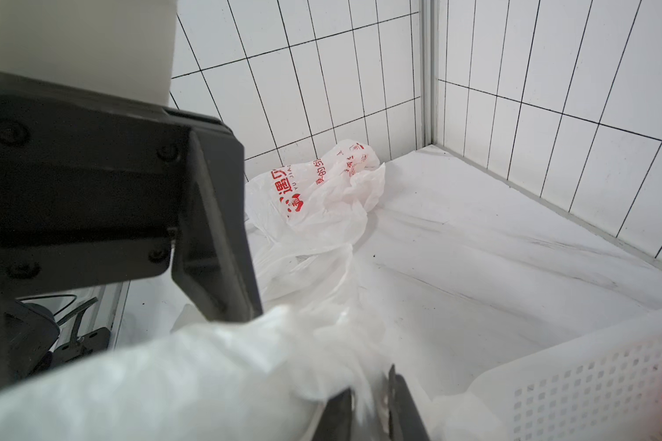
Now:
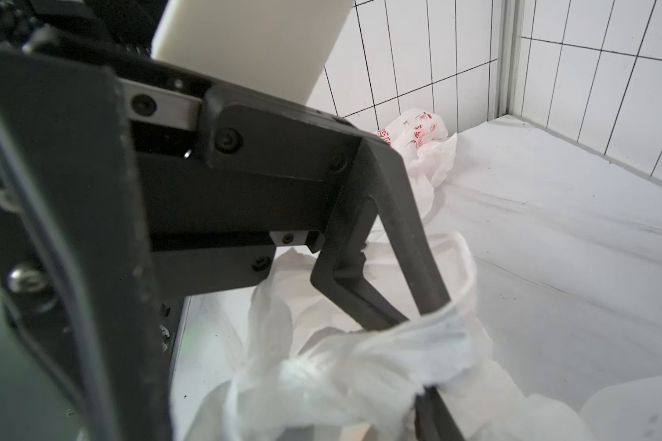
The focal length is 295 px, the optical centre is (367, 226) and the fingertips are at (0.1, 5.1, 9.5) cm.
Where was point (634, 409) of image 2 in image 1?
[505, 387]
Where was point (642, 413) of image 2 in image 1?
[510, 389]
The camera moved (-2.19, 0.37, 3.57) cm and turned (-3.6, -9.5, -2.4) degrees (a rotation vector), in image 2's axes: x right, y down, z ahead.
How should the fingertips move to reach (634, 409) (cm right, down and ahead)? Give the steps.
In image 1: (505, 387)
Lens distortion: small
Corrected for the turn = (505, 387) rotated by (3.6, 9.5, 2.4) degrees = (557, 385)
Shift in x = 557 - 634 = -77 px
Pixels from centre = 557 - 367 = 190 px
Depth = (focal length × move right - pixels from centre × move ahead) / shift = (295 × (-2.19) - 190 × 3.57) / (-77) = (-646.05 - 678.3) / (-77) = -1324.35 / (-77) = 17.2 cm
Right of the camera ≈ 15.7 cm
Down from the camera ≈ 10.0 cm
From the fingertips = (right, down, depth) - fingertips = (15.7, 10.0, 17.2) - (0.1, 5.1, 9.5) = (15.6, 4.9, 7.7) cm
Would closing now pinch that exact spot? no
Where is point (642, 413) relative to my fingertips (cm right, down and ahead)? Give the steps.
In image 1: (510, 389)
Lens distortion: small
Corrected for the turn = (510, 389) rotated by (3.6, 9.5, 2.4) degrees = (562, 387)
Shift in x = 562 - 642 = -80 px
Pixels from centre = 562 - 367 = 195 px
Depth = (focal length × move right - pixels from centre × move ahead) / shift = (295 × (-2.19) - 195 × 3.57) / (-80) = (-646.05 - 696.15) / (-80) = -1342.2 / (-80) = 16.8 cm
Right of the camera ≈ 15.7 cm
Down from the camera ≈ 10.0 cm
From the fingertips = (right, down, depth) - fingertips = (15.7, 10.0, 16.8) - (0.1, 5.1, 9.5) = (15.6, 4.9, 7.3) cm
Would closing now pinch that exact spot? no
